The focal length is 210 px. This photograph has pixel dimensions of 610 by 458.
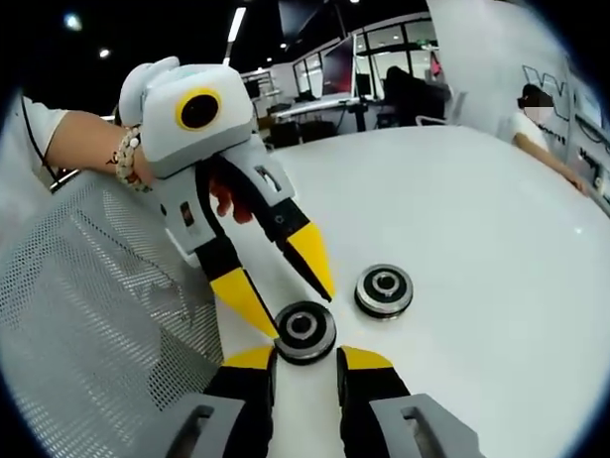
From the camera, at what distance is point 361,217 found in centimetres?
24.0

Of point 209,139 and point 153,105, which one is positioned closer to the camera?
point 153,105

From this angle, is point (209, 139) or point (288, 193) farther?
point (288, 193)

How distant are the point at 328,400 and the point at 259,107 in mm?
4489

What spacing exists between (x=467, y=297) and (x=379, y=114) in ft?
6.607

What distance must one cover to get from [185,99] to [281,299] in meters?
0.161

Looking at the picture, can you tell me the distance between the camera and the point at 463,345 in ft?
0.329

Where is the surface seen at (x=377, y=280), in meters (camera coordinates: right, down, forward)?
(0.052, 0.036, 0.141)

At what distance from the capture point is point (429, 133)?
59.0 centimetres

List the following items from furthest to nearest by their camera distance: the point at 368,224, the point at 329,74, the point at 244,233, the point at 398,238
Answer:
the point at 329,74 → the point at 244,233 → the point at 368,224 → the point at 398,238

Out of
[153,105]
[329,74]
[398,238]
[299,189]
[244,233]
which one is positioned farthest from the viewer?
[329,74]

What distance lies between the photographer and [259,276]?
191 mm

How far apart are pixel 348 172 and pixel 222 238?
28.4 cm

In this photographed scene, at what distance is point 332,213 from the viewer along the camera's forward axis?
25.6 centimetres

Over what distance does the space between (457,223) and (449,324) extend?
138 millimetres

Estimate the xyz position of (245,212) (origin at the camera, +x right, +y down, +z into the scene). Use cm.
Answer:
(-4.8, -1.3, 16.4)

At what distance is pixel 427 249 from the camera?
182 millimetres

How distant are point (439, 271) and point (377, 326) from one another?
81 mm

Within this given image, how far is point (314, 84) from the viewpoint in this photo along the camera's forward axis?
393.3 cm

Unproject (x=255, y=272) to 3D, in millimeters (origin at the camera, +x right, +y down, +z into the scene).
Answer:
(-48, 41, 197)

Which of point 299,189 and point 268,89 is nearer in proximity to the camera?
point 299,189

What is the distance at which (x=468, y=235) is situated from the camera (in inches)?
7.25

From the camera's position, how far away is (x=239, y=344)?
0.447 ft
